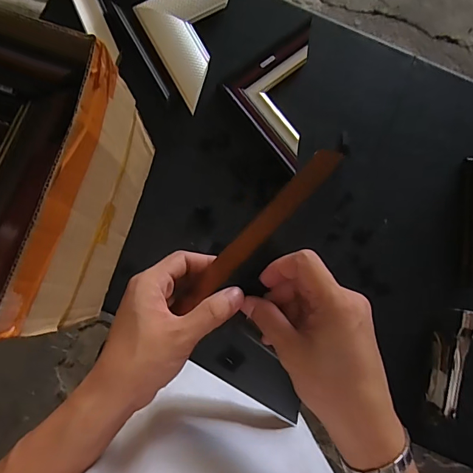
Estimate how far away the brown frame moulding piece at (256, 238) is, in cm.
32.9
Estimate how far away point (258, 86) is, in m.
0.651
